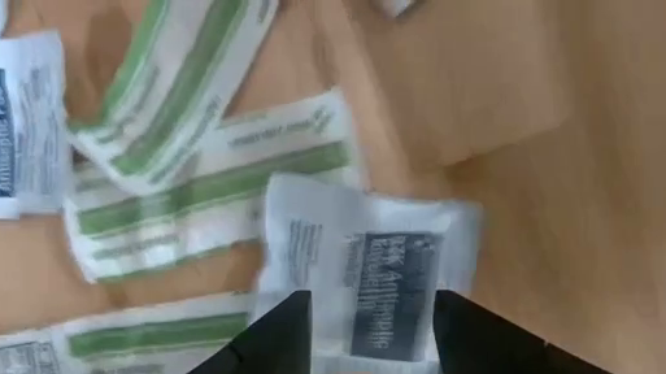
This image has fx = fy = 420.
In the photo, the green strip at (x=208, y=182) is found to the left of the gripper.
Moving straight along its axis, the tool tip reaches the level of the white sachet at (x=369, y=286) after 0.6 cm.
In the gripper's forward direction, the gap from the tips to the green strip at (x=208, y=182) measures 1.5 cm.
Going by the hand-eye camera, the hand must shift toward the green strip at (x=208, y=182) up.
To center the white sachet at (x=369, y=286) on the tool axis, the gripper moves 0.2 cm left and 0.2 cm up.
